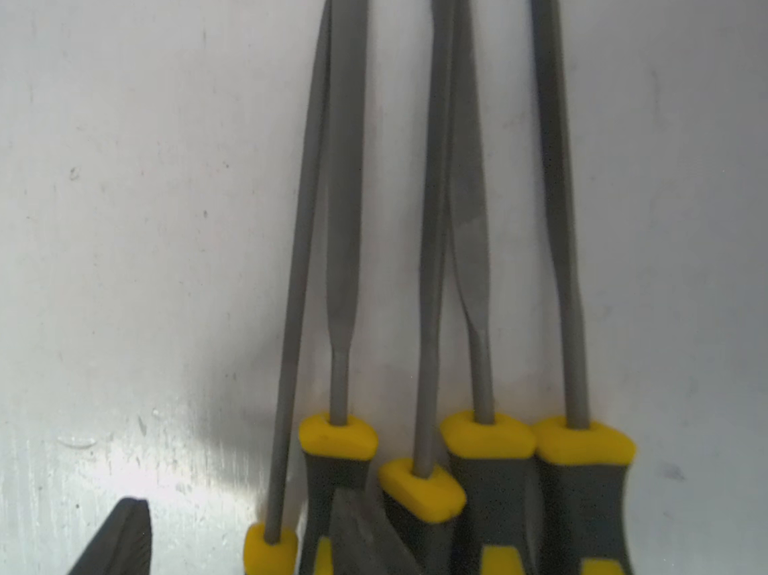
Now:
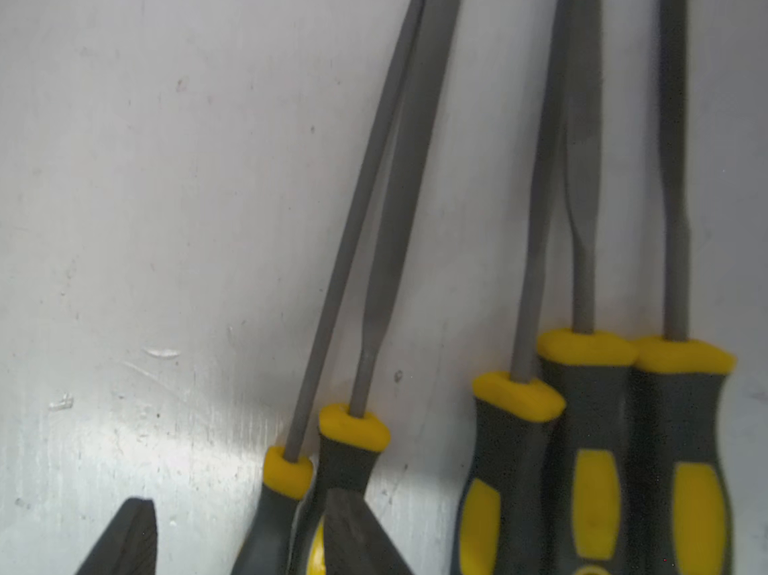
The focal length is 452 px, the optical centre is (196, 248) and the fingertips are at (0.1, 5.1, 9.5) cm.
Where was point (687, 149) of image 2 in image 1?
[574, 227]
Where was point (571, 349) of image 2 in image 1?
[468, 442]
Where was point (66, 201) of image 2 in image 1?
out of view
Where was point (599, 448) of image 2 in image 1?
[504, 544]
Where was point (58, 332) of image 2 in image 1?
out of view
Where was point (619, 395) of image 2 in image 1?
[522, 485]
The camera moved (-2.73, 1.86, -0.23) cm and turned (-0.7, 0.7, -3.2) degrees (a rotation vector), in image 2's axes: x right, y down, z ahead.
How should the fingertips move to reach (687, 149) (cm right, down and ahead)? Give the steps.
Match in image 1: (574, 227)
Lens distortion: small
Corrected for the turn = (574, 227) rotated by (0.7, -0.7, 3.2) degrees = (566, 242)
Shift in x = 566 - 687 = -121 px
Pixels from centre = 566 - 196 = 370 px
Depth = (focal length · move right - pixels from centre · move ahead) / shift = (452 · (-2.73) - 370 · (-0.23)) / (-121) = (-1233.96 - (-85.1)) / (-121) = -1148.86 / (-121) = 9.5 cm
Right of the camera = (x - centre x) · depth / focal length = (687 - 196) · 9.5 / 452 = 10.3 cm
Down from the camera = (y - centre y) · depth / focal length = (149 - 248) · 9.5 / 452 = -2.1 cm
From the fingertips = (right, down, depth) - fingertips = (10.3, -2.1, 9.5) - (0.1, 5.1, 9.5) = (10.2, -7.2, 0.0) cm
Would closing now pinch that exact spot? no
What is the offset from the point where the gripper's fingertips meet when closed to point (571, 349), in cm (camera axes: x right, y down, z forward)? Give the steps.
Match in image 1: (468, 442)
Lens distortion: small
Corrected for the turn = (468, 442) rotated by (0.7, -0.7, 3.2) degrees = (448, 449)
Shift in x = 448 - 571 = -123 px
Pixels from centre = 448 - 196 = 252 px
Depth = (focal length · move right - pixels from centre · move ahead) / shift = (452 · (-2.73) - 252 · (-0.23)) / (-123) = (-1233.96 - (-57.96)) / (-123) = -1176 / (-123) = 9.6 cm
Right of the camera = (x - centre x) · depth / focal length = (571 - 196) · 9.6 / 452 = 8.0 cm
Down from the camera = (y - centre y) · depth / focal length = (349 - 248) · 9.6 / 452 = 2.1 cm
From the fingertips = (right, down, depth) - fingertips = (8.0, 2.1, 9.6) - (0.1, 5.1, 9.5) = (7.9, -3.0, 0.1) cm
Would closing now pinch that exact spot? no
